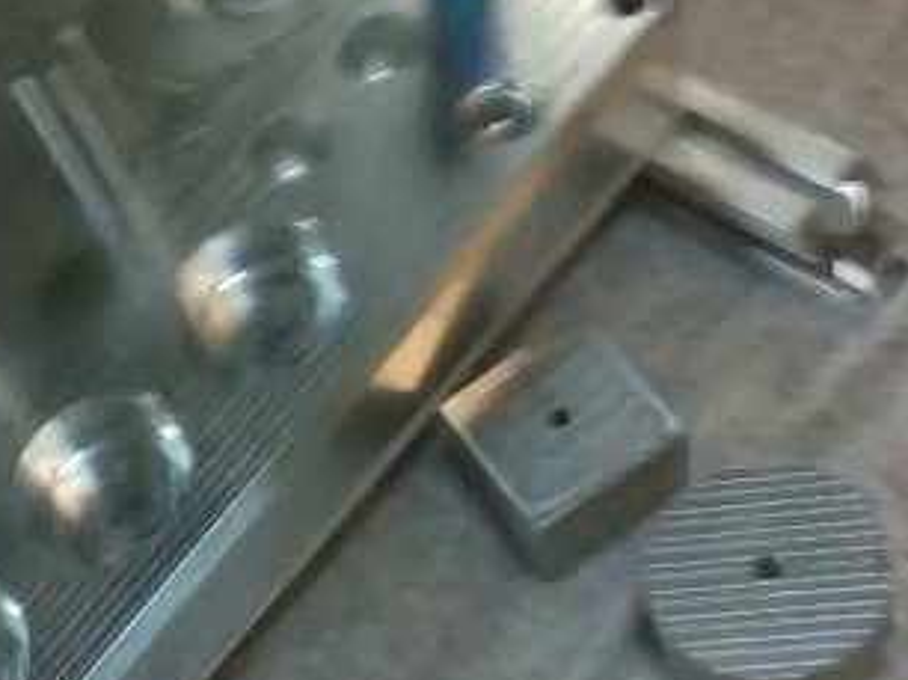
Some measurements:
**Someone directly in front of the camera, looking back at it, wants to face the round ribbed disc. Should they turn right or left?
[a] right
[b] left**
[b]

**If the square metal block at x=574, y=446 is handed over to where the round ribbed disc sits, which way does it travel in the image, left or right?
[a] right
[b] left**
[a]

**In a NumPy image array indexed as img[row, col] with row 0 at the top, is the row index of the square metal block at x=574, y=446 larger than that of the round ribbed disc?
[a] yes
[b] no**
[b]

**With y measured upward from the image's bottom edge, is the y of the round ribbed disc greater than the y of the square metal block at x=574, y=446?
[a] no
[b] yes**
[a]

